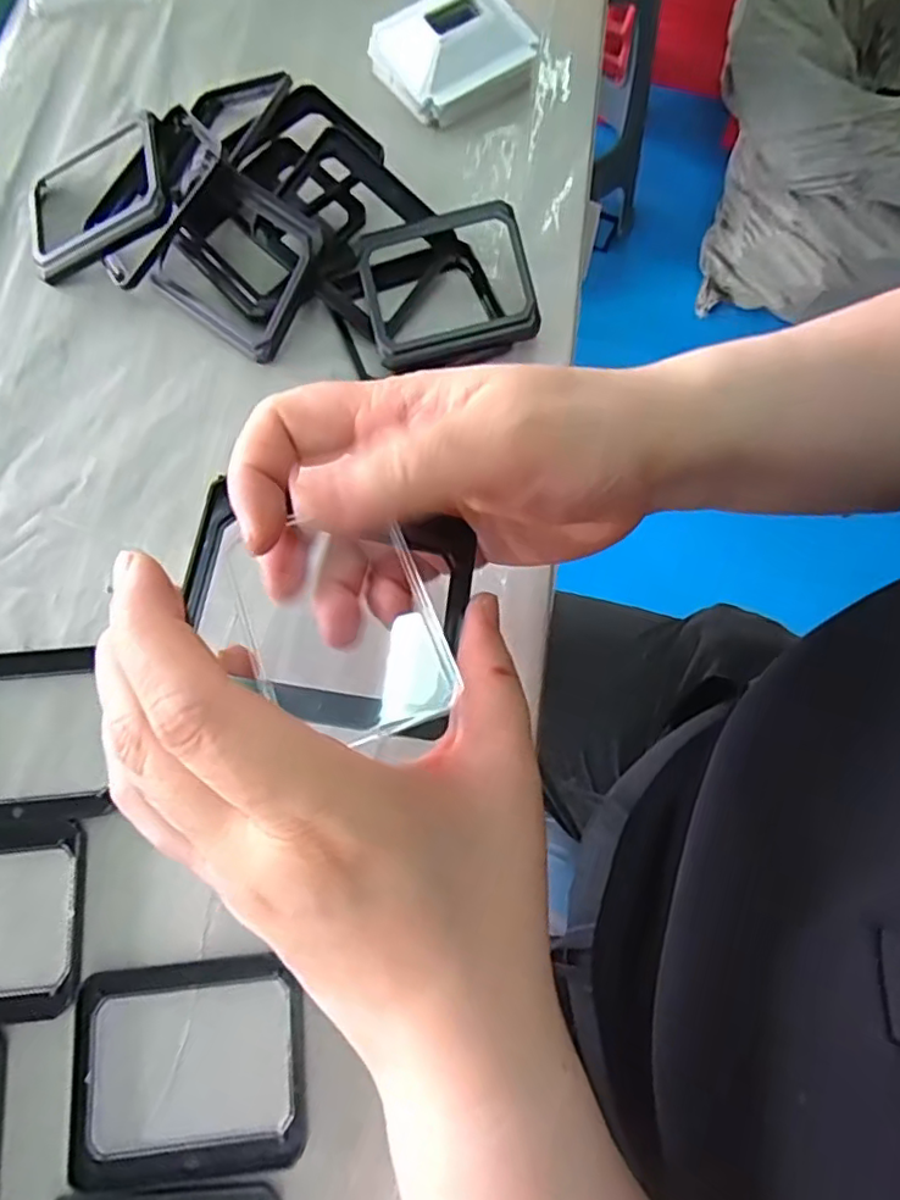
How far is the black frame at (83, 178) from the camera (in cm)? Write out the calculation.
Edge pixels: (152, 114), (45, 282)
True size ≈ 9.9 cm
Size in the image = √((152 - 45)² + (282 - 114)²) = 199 px
Focal length ≈ 700 px
Depth = focal length × true size / size in the image = 700 × 9.9 / 199 = 34.8 cm
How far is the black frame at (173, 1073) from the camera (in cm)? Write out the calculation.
Edge pixels: (72, 1076), (303, 1076)
True size ≈ 8.3 cm
Size in the image = 303 - 72 = 231 px
Depth = focal length × true size / size in the image = 700 × 8.3 / 231 = 25.2 cm
